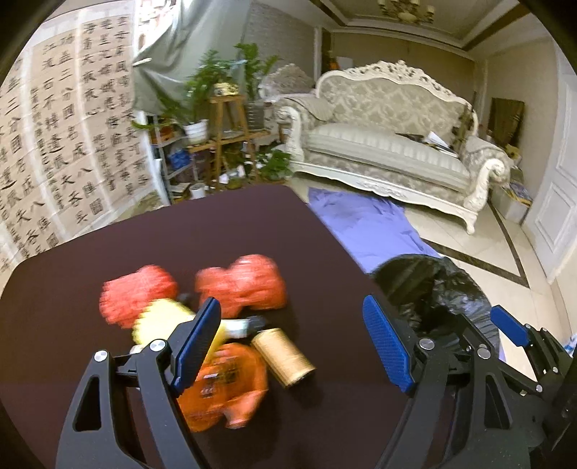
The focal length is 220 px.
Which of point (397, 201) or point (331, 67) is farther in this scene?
point (331, 67)

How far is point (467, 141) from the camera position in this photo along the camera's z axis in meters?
1.196

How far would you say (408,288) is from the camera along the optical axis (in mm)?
379

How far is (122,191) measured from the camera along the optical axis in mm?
861

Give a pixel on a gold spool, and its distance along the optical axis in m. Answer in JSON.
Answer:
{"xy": [283, 357], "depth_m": 0.150}

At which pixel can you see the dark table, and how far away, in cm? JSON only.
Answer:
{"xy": [108, 231], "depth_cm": 30.2}

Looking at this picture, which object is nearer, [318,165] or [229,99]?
[229,99]

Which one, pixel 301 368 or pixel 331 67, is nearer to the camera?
pixel 301 368

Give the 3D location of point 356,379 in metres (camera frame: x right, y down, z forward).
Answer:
(0.054, 0.112, 0.152)

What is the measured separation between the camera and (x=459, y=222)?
1.393 m

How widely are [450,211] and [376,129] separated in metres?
0.892

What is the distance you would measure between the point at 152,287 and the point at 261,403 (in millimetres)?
134

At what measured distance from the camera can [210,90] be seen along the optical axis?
1.037m

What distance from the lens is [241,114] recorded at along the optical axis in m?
1.166

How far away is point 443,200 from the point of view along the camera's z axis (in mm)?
1284

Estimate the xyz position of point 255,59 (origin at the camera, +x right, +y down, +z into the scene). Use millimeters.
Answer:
(-227, -1150, 1015)

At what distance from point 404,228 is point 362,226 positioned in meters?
0.288

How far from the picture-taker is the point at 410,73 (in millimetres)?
1389

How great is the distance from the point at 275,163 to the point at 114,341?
1.476 m
